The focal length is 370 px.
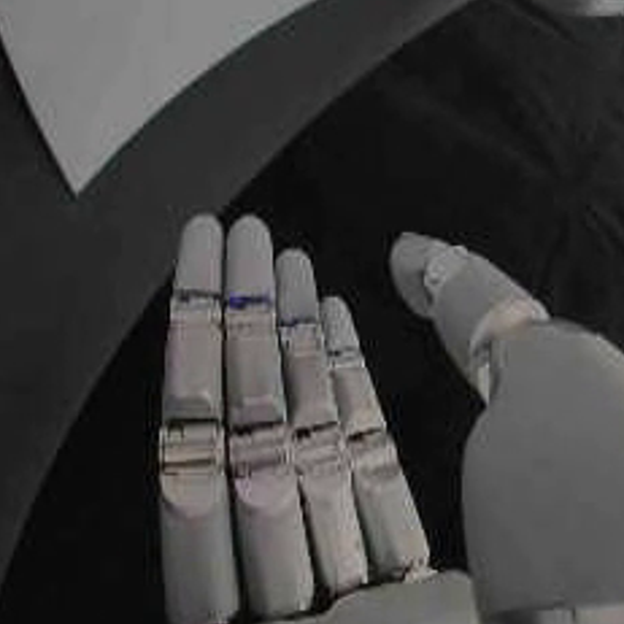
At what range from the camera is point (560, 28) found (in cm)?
103.6

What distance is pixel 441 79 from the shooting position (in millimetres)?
860

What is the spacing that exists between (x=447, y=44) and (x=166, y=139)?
97.8cm

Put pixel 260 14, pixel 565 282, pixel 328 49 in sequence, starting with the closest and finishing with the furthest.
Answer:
pixel 260 14 < pixel 328 49 < pixel 565 282

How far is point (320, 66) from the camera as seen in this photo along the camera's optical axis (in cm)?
28.6

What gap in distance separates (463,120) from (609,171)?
1.870ft

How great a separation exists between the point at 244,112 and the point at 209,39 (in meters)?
0.075

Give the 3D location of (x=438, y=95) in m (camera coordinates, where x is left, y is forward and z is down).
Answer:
(-0.296, 0.845, -0.455)

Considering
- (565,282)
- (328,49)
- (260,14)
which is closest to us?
(260,14)

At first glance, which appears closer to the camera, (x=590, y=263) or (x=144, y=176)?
(x=144, y=176)

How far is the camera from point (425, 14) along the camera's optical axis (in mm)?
376

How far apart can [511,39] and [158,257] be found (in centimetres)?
121.8

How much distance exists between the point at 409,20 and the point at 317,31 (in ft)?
0.555

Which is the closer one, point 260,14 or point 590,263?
point 260,14

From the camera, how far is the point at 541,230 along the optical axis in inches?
30.99

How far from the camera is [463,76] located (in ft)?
2.870

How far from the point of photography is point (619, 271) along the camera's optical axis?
0.795 m

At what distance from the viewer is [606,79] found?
101.6 cm

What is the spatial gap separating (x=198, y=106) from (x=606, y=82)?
156.2 centimetres

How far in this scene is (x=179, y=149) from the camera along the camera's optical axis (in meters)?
0.217

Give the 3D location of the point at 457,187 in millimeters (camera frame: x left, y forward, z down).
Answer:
(-326, 785, -241)

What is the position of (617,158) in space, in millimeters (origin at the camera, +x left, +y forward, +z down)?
(-1000, 912, -476)
